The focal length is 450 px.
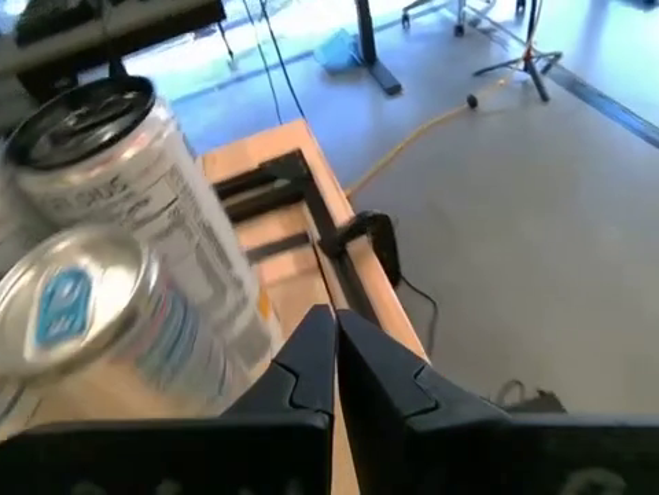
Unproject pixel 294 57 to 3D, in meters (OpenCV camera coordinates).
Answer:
(-0.218, -1.172, 2.727)

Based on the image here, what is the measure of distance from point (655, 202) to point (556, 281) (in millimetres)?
465

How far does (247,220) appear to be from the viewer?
54.7cm

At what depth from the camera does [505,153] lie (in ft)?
5.856

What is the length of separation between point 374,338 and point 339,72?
8.504 ft

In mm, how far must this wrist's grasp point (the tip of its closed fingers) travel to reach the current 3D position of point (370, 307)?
307

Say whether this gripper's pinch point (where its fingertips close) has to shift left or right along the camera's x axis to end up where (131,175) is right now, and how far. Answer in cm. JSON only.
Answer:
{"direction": "left", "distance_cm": 6.4}

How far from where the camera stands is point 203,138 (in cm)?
228.0

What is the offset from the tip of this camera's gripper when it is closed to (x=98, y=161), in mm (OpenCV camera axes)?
(-73, -44, 19)

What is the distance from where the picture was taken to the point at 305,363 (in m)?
0.074

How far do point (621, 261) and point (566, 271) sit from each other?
15.7 centimetres

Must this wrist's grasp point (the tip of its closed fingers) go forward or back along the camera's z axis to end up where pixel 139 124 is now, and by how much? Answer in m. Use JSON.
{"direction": "forward", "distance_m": 0.024}

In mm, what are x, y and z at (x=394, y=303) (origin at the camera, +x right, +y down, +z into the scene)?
(59, 51, 414)

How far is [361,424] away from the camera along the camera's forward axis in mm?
79

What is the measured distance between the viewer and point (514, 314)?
4.334ft

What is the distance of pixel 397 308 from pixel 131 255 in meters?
0.316

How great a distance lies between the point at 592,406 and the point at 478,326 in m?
0.328

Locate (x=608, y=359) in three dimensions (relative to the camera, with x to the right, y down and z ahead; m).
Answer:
(0.720, 0.290, 1.188)

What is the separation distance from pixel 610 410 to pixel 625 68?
5.255 ft

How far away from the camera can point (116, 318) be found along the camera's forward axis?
0.108 metres

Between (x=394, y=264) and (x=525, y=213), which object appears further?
(x=525, y=213)

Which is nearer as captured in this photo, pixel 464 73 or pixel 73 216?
pixel 73 216

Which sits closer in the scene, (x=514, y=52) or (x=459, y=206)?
(x=459, y=206)

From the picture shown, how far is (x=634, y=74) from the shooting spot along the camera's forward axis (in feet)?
6.423

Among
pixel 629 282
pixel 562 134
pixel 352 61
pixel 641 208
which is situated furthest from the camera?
pixel 352 61

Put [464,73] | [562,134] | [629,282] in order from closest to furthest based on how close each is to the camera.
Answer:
1. [629,282]
2. [562,134]
3. [464,73]

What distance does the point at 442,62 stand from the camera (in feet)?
7.638
